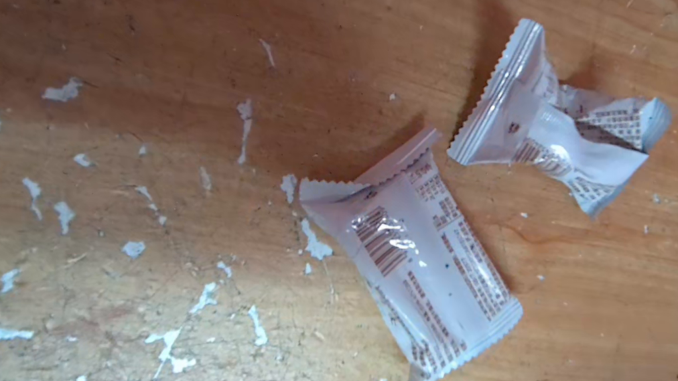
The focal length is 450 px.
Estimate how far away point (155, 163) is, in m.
0.14
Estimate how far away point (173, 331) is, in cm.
14.8
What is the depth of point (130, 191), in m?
0.14
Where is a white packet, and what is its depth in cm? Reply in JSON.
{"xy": [448, 305], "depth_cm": 16.2}
